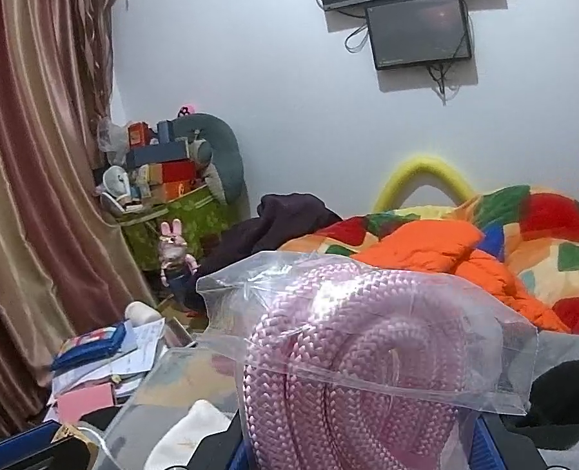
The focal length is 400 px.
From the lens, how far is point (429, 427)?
0.09 m

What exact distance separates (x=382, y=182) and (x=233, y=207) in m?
0.75

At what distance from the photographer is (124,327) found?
35.18 inches

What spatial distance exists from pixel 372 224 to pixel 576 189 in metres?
1.09

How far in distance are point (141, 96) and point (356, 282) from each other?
236.7 cm

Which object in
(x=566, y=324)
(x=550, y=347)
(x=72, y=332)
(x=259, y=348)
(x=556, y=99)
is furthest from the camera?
(x=72, y=332)

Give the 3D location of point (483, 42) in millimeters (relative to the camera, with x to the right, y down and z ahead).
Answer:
(732, -821, 1348)

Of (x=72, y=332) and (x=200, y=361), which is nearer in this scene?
(x=200, y=361)

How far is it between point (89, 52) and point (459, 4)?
5.991ft

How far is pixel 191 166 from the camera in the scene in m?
1.88

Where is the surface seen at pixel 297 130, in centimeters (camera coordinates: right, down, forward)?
(2.6, -49.4, 184.7)

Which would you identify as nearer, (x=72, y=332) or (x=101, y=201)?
(x=72, y=332)

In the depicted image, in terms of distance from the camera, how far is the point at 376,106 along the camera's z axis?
5.416ft

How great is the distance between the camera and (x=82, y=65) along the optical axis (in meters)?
1.86

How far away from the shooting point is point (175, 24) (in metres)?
1.87

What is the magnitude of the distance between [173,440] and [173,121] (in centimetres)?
188.7

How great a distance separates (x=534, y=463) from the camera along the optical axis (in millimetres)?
66

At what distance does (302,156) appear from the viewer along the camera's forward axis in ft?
6.18

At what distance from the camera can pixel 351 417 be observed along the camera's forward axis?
8.5 centimetres

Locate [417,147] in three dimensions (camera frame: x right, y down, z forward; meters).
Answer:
(0.539, -0.394, 1.647)

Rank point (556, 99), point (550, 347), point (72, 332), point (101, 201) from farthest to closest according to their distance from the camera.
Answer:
point (101, 201), point (72, 332), point (556, 99), point (550, 347)

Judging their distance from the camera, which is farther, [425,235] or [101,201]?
[101,201]

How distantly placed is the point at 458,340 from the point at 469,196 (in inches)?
65.76
